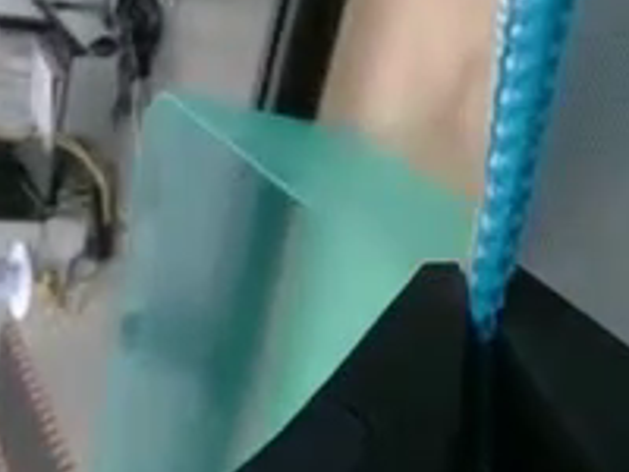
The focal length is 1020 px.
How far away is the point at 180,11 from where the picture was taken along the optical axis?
2.696 meters

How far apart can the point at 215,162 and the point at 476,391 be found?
280mm

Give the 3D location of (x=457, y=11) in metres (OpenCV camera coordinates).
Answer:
(0.045, -0.070, 0.311)

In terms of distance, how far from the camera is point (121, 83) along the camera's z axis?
118.46 inches

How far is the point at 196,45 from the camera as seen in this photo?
2592mm

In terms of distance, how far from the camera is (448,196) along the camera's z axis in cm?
31.1

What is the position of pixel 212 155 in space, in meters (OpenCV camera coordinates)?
(-0.035, -0.028, 0.356)

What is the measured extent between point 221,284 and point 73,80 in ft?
9.982

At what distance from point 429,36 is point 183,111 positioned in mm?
86

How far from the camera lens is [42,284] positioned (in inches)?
134.53

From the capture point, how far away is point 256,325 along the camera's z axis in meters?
0.408

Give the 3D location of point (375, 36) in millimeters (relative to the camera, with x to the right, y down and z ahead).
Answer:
(22, -70, 351)

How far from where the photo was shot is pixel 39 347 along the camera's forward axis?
349.3cm

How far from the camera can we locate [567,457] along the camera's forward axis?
2.78 inches

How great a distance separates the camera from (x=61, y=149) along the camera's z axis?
313.3cm

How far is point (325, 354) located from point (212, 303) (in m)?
0.055
